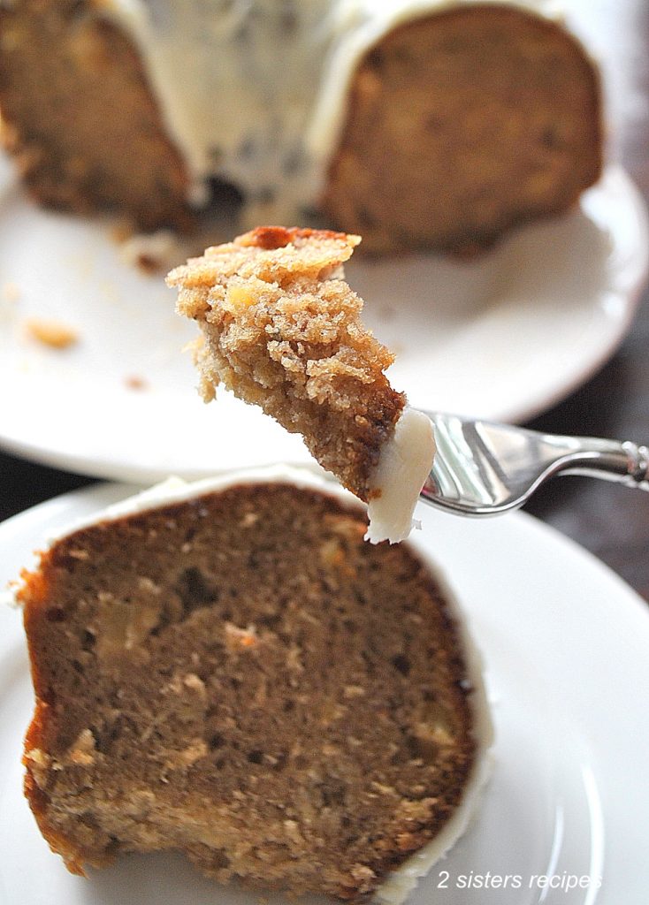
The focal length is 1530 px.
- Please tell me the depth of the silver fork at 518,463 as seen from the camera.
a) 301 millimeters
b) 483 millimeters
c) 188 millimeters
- a)
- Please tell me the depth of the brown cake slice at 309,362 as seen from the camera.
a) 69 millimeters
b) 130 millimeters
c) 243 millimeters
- c)
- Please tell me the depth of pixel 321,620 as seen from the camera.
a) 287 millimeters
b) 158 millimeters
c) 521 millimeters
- a)
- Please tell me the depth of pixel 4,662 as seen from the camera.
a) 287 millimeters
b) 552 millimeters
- a)
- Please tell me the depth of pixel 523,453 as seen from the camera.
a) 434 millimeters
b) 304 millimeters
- b)
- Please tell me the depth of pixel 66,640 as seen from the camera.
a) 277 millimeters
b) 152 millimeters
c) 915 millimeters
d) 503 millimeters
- a)
